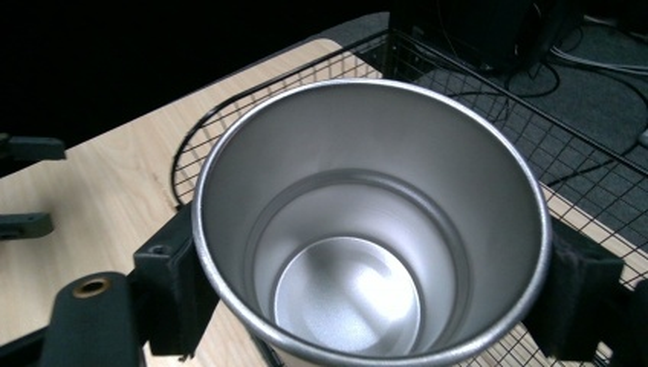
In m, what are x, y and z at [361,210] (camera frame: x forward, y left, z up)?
(0.116, -0.013, -0.009)

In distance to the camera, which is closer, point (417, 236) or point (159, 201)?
point (417, 236)

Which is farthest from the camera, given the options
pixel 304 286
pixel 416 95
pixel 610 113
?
pixel 610 113

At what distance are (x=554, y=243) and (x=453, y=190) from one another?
3.1 cm

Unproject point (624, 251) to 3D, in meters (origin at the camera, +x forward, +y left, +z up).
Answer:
(0.313, -0.285, -0.065)

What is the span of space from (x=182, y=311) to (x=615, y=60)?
84.78 inches

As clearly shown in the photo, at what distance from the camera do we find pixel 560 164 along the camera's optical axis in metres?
1.10

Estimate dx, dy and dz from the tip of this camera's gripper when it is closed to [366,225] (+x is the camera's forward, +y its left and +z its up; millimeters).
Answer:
(7, -6, -9)

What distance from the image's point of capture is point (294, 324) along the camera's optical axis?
0.342 feet

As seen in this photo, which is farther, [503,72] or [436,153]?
[503,72]

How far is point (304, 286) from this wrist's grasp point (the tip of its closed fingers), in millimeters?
33

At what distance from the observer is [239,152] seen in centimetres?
8.2

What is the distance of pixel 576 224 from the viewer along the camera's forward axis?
12.90 inches

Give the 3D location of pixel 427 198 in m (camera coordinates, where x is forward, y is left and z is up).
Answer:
(0.100, -0.031, -0.004)

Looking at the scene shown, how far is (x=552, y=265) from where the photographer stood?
6.4 centimetres

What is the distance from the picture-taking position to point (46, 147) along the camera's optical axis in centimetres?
32.8

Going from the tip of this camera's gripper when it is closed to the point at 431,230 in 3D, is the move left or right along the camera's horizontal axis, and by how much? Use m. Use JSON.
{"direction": "right", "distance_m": 0.024}

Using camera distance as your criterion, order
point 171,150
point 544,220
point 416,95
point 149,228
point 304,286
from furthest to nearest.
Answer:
point 171,150, point 149,228, point 304,286, point 416,95, point 544,220

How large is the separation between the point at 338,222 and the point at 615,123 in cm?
172.0

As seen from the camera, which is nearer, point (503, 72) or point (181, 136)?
point (181, 136)

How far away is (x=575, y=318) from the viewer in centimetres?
6.1

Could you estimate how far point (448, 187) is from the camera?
3.70 inches

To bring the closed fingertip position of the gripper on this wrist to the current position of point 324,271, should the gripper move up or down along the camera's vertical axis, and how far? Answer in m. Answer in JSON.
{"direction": "down", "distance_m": 0.025}

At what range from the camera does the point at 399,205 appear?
0.11 meters

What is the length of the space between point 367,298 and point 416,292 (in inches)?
0.64

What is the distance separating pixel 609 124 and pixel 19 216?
5.853 ft

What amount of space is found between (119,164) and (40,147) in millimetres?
85
